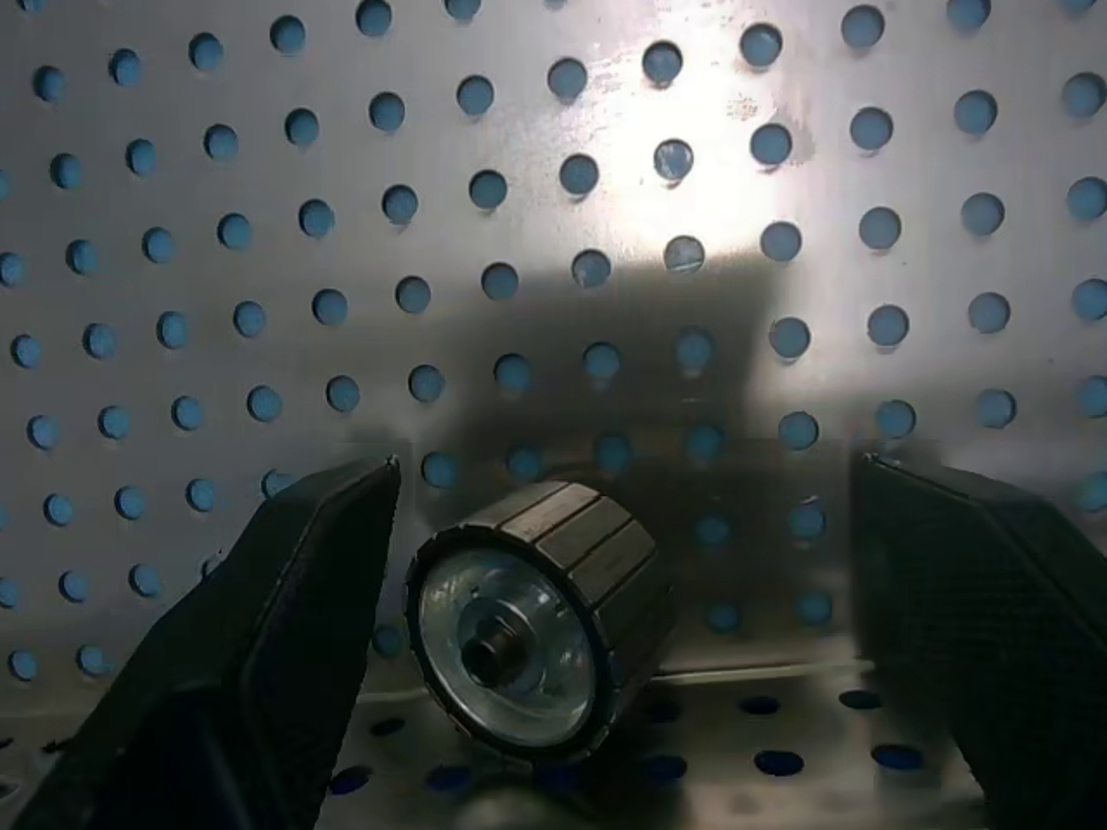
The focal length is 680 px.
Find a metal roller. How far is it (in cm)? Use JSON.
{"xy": [540, 600], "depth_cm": 9.0}
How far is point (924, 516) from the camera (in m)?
0.081
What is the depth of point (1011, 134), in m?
0.094
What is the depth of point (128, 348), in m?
0.118
